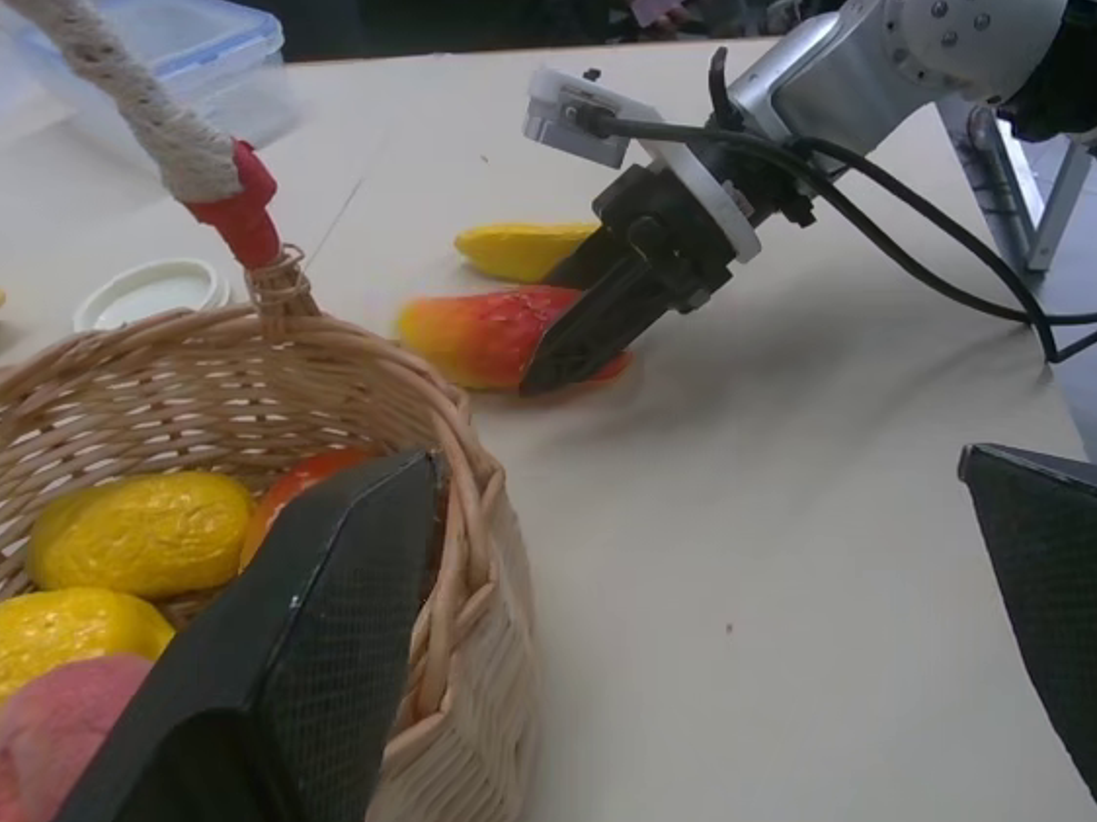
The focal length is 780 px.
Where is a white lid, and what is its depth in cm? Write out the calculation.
Pixel: (155, 287)
Opposite edges: (79, 306), (222, 277)
Span in pixels = √((222 - 79)² + (306 - 277)²) = 146 px
Real span ≈ 8.5 cm
Distance from the camera = focal length × real span / span in pixels = 780 × 8.5 / 146 = 45.4 cm
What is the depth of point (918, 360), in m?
0.362
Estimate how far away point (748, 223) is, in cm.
30.4
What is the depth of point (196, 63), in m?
0.553
